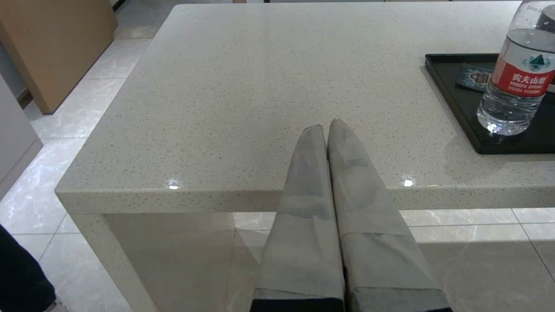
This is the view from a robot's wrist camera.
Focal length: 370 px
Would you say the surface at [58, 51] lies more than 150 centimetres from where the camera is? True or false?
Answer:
True.
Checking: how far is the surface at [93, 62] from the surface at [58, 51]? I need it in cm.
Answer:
Approximately 45.6 centimetres.
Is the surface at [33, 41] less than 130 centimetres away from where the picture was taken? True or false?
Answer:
False.
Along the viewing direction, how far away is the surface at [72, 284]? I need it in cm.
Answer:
About 146.3 centimetres from the camera.
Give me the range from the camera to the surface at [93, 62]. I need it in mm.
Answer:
Roughly 2899 millimetres from the viewpoint.
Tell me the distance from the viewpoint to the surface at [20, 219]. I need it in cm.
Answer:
The camera is 171.9 centimetres from the surface at [20, 219].
